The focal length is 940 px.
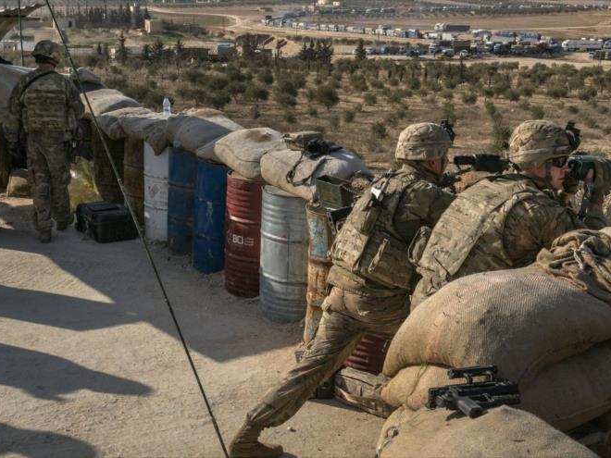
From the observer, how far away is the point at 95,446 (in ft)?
18.2

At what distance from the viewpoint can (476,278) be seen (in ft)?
11.7

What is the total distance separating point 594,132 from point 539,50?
40742 millimetres

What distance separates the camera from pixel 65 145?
9809mm

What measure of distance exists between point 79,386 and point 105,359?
0.47m

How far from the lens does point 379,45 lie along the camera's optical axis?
232 feet

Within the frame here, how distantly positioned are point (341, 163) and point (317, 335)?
2078 mm

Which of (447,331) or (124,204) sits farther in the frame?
(124,204)

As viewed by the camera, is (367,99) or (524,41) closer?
(367,99)

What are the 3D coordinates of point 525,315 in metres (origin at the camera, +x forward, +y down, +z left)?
(3.36, 0.31, -0.79)

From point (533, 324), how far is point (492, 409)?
576 mm

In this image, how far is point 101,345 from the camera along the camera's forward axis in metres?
7.08

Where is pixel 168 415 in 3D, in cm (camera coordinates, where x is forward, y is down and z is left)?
(590, 118, 86)

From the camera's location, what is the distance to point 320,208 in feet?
20.7

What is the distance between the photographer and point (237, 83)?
3127cm

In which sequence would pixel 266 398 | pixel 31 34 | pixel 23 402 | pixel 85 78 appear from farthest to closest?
1. pixel 31 34
2. pixel 85 78
3. pixel 23 402
4. pixel 266 398

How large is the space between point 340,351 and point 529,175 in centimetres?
142

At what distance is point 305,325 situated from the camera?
644 centimetres

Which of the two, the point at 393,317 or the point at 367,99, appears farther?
the point at 367,99

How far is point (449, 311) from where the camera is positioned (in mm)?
3463

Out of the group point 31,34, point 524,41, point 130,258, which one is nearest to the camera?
point 130,258

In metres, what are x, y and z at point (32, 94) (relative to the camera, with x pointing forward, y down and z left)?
(9.53, -1.36, 2.76)

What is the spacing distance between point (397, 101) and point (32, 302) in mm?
21717
